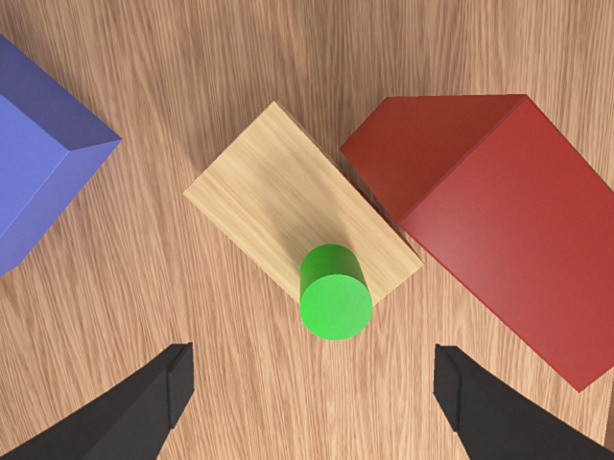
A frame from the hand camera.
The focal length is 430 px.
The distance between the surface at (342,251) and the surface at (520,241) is 14.8 cm.
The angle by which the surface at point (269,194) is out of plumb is 90°.
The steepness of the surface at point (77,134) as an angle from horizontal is 90°.
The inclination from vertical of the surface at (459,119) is 0°.
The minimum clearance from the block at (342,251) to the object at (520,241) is 0.9 cm.
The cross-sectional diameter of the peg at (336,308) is 4.1 cm.
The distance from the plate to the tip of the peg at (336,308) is 5.1 cm.
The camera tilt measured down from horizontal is 73°.
